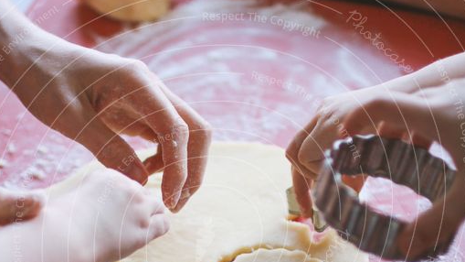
Operator: How much distance separates the camera from the metal cookie cutter at pixel 377,165? Tell me briefly.
Robot: Approximately 0.645 m.
Operator: what is distance of the point at 268,14 to the camera
Tell me briefly.
Robot: Roughly 0.856 m from the viewpoint.
Operator: Quick one: depth of the point at 107,203? Tell me briefly.
Robot: 0.637 m from the camera.
